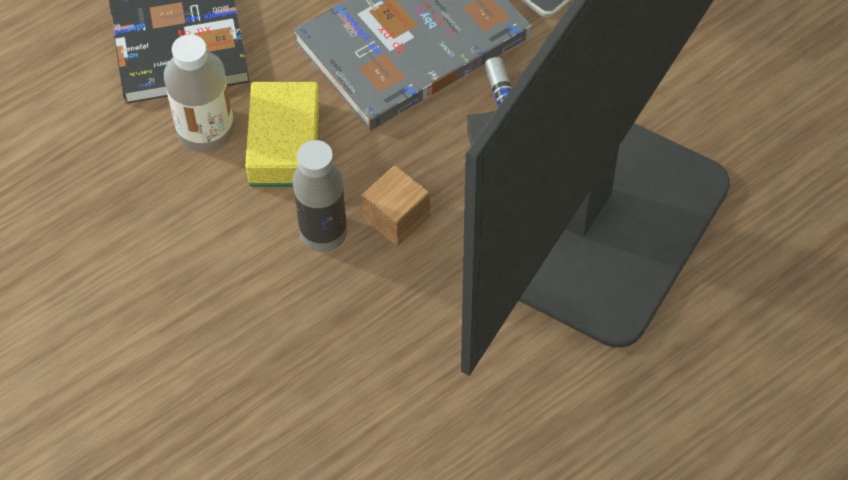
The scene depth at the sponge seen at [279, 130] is 1.6 m.
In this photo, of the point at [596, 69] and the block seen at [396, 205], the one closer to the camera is the point at [596, 69].
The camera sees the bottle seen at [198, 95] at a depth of 1.6 m.
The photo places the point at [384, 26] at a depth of 1.7 m.
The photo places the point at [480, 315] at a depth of 1.3 m.
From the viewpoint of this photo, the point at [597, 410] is 1.5 m away.
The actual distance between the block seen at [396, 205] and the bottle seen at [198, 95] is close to 0.2 m.
